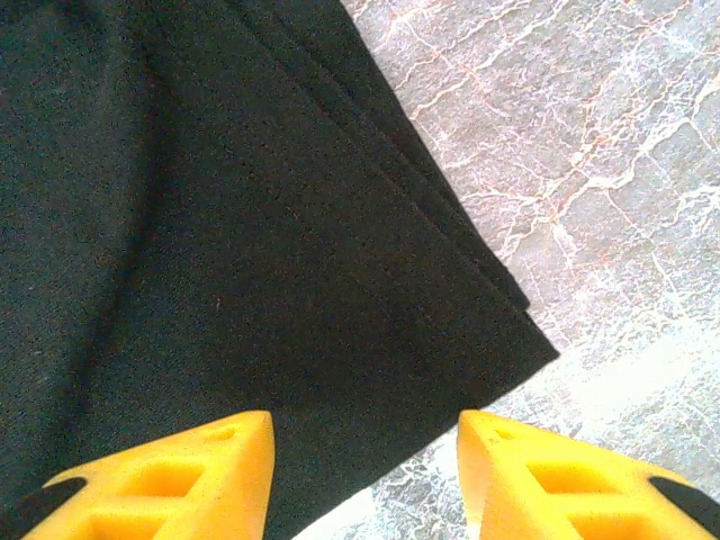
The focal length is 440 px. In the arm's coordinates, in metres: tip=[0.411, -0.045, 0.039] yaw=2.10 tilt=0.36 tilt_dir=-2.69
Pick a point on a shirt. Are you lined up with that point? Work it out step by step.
Shirt: pixel (226, 226)
Going straight down, the gripper lands at: (363, 393)
Gap right in the image ≈ -0.033 m
Gap up in the image ≈ 0.044 m
Image right, in the arm's axes = (cos(yaw), sin(yaw)) = (cos(2.10), sin(2.10)) = (-0.505, 0.863)
Image up, in the arm's axes = (-sin(yaw), cos(yaw)) = (-0.863, -0.505)
Move = gap right × image right + gap up × image up = -0.033 × (-0.505, 0.863) + 0.044 × (-0.863, -0.505) = (-0.021, -0.051) m
New position = tip + move = (0.411, -0.045) + (-0.021, -0.051) = (0.390, -0.096) m
Distance to move = √((-0.021)² + (-0.051)²) = 0.055 m
Lined up (within 0.02 m)? 0.055 ≥ 0.02, so no
